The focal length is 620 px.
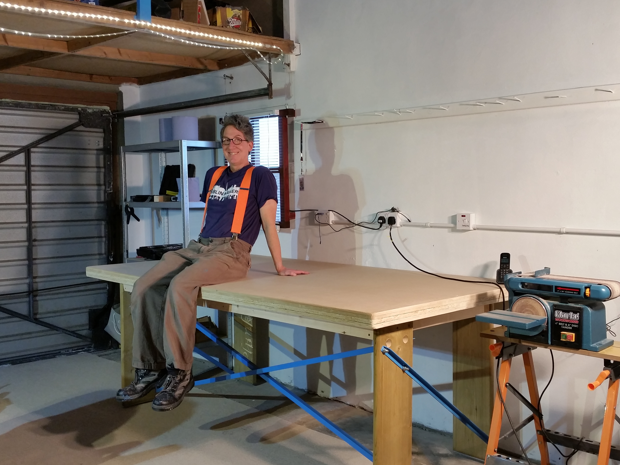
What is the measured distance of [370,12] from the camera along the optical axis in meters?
3.84

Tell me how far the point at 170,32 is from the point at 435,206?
1877 millimetres

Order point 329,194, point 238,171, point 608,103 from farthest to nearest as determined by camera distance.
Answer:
point 329,194 → point 238,171 → point 608,103

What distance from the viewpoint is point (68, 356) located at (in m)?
5.60

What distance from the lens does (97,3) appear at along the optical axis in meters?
3.74

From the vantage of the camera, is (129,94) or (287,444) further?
(129,94)

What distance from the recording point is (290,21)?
4336 mm

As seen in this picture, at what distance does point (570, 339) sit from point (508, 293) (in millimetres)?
518

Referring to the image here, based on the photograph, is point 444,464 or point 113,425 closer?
point 444,464

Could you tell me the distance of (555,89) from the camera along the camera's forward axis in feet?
9.98

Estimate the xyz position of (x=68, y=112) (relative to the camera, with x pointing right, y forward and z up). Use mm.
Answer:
(-2248, 5748, 1122)

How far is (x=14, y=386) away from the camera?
4682mm

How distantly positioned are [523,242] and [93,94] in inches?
170

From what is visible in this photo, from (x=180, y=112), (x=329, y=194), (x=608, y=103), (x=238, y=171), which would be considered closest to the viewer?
(x=608, y=103)

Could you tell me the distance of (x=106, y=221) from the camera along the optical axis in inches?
237

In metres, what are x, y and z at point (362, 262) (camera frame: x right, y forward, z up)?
(0.34, 3.98, -0.19)

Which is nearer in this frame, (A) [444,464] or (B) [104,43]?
(A) [444,464]

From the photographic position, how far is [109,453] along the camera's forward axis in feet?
11.1

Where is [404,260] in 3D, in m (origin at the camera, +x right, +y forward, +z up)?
(0.57, 3.74, -0.17)

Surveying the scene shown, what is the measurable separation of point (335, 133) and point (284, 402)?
185 cm

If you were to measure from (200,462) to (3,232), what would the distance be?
10.8 ft

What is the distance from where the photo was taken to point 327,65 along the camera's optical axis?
4.12 meters

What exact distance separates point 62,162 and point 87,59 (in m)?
1.31
